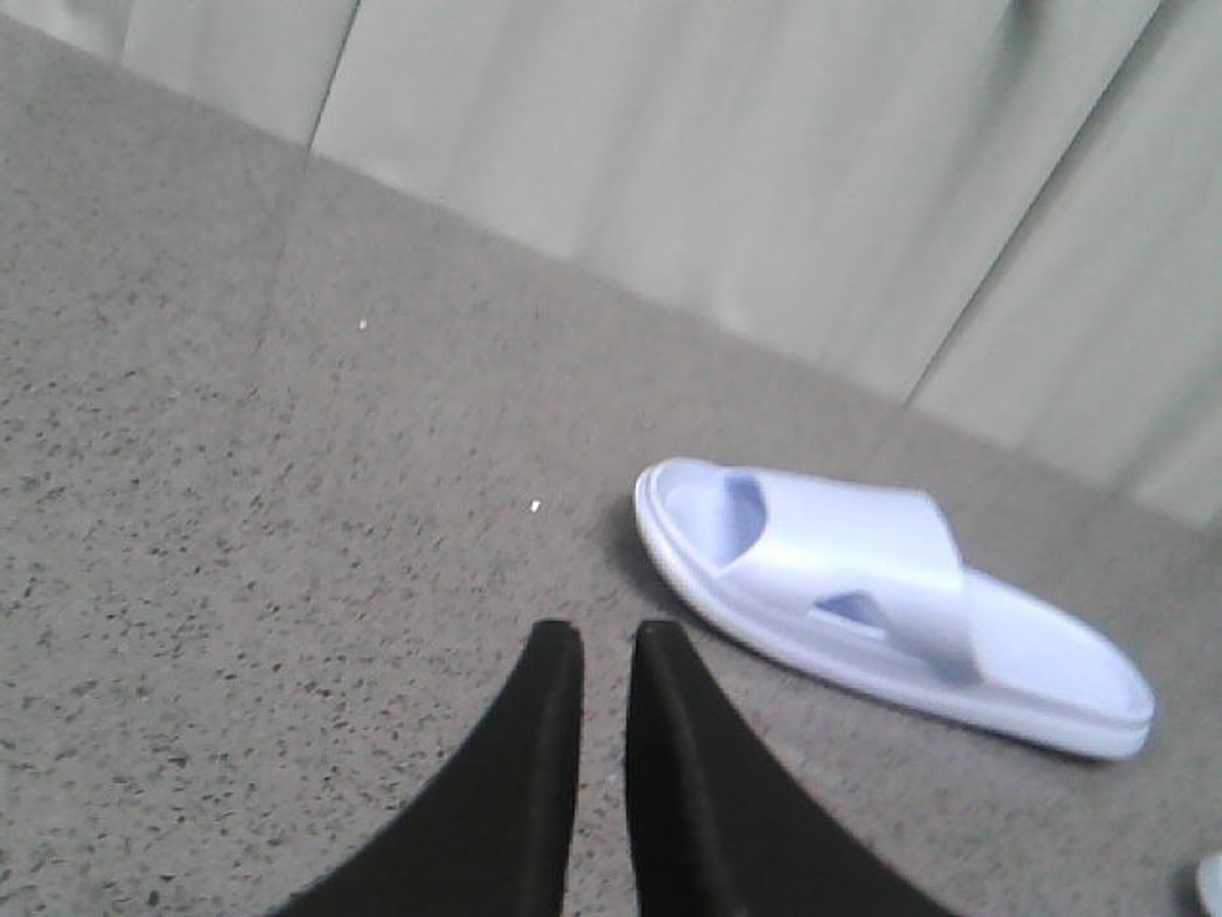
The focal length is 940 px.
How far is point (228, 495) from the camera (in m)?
0.314
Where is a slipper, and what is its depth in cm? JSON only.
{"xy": [842, 581], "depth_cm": 35.2}
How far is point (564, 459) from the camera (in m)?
0.421
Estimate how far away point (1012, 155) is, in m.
0.586
